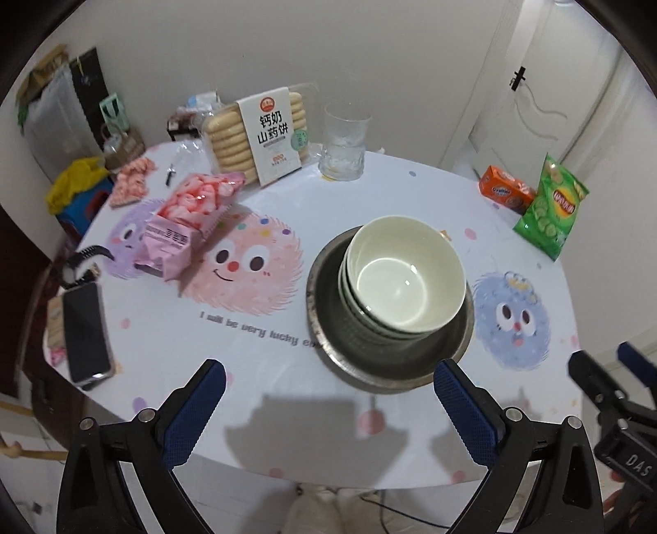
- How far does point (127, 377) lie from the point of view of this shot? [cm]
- Around 23.1 centimetres
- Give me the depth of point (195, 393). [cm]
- Around 8.1 centimetres
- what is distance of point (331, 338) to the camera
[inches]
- Around 9.3 inches
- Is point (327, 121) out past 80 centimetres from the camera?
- No
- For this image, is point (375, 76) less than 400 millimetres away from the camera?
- No
